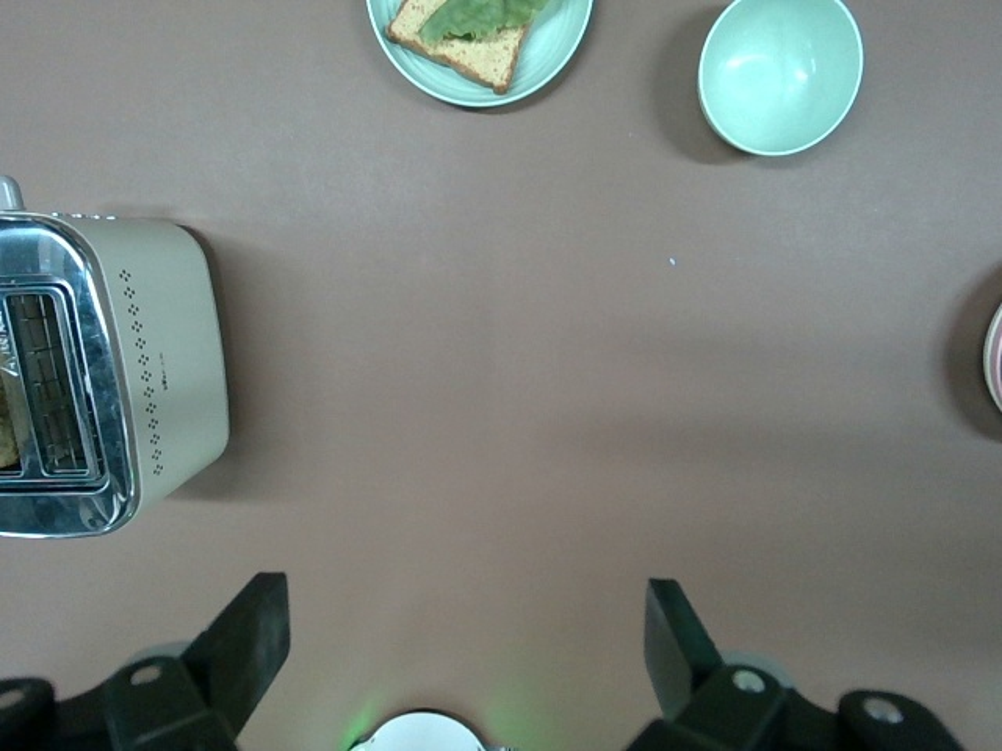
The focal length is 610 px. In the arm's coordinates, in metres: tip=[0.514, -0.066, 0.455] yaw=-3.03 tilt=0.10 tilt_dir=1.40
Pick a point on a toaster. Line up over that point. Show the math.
Toaster: pixel (113, 374)
Spot straight below the gripper: (508, 360)
Offset right in the image: about -0.289 m
Offset up in the image: about 0.020 m (measured in the arm's xy plane; from this camera angle, the point appears below the landing spot)
Image right, in the arm's axes = (cos(yaw), sin(yaw)) = (cos(-3.03), sin(-3.03)) = (-0.994, -0.111)
Image up, in the arm's axes = (-sin(yaw), cos(yaw)) = (0.111, -0.994)
Move = offset right * image right + offset up * image up = -0.289 * (-0.994, -0.111) + 0.020 * (0.111, -0.994) = (0.289, 0.012) m
Target = tip + move = (0.514, -0.066) + (0.289, 0.012) = (0.803, -0.054) m
Distance to move = sqrt(0.289^2 + 0.012^2) = 0.289 m
Lined up already (within 0.02 m)? 0.289 >= 0.02, so no
